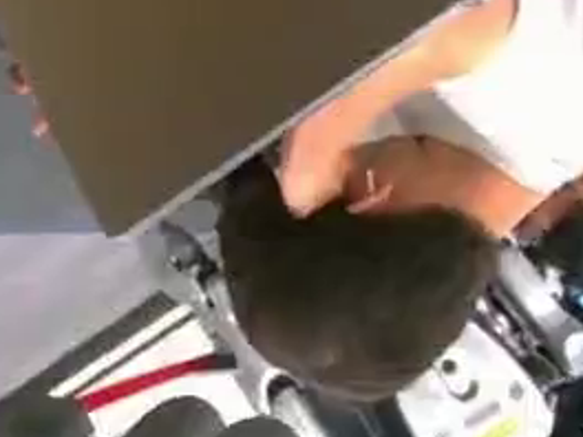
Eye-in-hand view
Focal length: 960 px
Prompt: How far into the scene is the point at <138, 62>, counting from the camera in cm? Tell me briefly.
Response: From the viewpoint of this photo, the point at <138, 62> is 31.5 cm away.

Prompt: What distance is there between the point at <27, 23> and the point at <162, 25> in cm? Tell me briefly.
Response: Going straight from the point at <27, 23> to the point at <162, 25> covers 5.4 cm.

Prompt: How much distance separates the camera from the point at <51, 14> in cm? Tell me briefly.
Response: In this image, the depth of the point at <51, 14> is roughly 32.9 cm.

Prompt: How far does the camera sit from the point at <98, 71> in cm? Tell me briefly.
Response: The point at <98, 71> lies at roughly 31.7 cm from the camera.

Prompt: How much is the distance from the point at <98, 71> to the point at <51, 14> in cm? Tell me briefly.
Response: As the crow flies, the point at <98, 71> to the point at <51, 14> is 3.2 cm.

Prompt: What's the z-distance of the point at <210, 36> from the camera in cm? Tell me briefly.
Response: The point at <210, 36> is at a depth of 31.0 cm.

